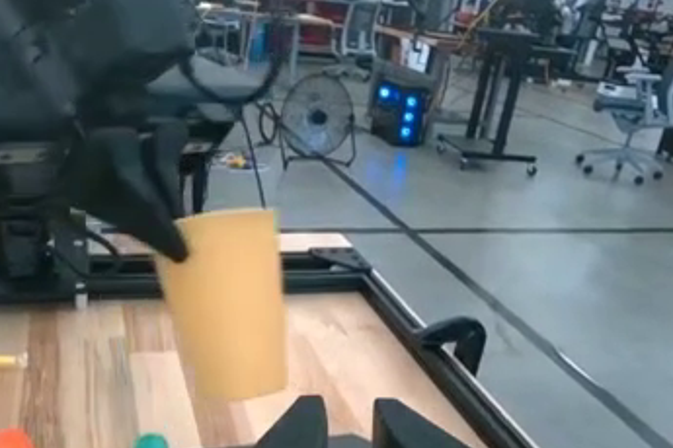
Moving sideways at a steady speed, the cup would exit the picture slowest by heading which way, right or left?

right

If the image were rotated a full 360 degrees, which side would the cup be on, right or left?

left

